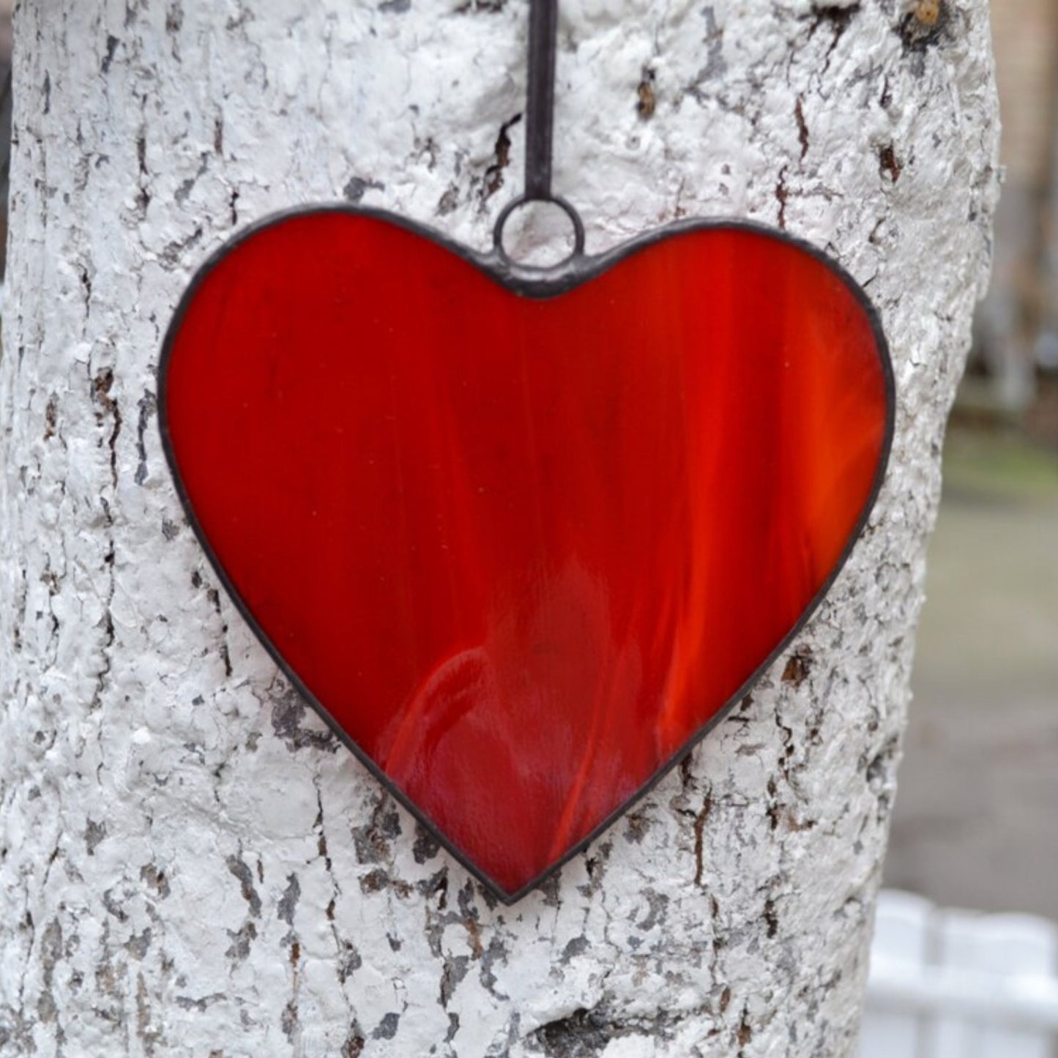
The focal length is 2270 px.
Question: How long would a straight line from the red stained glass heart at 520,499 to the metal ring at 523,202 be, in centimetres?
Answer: 4.3 cm

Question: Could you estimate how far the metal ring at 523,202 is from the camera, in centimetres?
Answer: 31.9 cm

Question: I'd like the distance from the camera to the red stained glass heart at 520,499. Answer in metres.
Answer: 0.327 m

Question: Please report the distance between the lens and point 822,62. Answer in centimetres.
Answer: 33.1 cm

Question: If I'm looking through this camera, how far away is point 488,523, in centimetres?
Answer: 32.8 cm

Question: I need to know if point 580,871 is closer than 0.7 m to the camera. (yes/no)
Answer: yes

